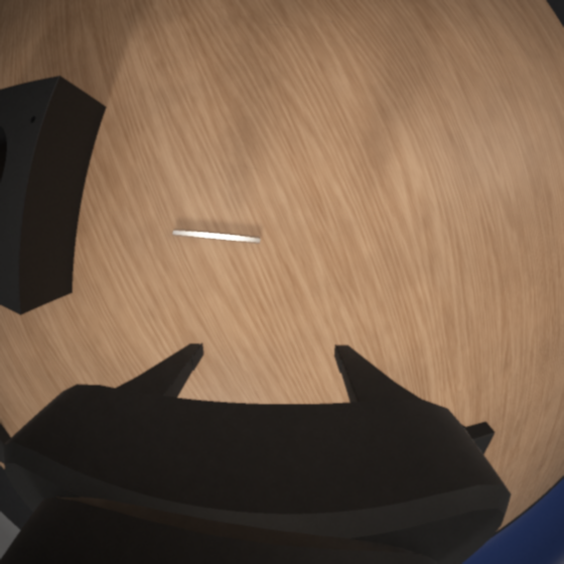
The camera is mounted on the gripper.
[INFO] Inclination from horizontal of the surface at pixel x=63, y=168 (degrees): 90
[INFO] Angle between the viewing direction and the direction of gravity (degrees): 12
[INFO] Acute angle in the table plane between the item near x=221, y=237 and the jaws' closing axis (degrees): 7
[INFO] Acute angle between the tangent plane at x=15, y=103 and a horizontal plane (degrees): 0
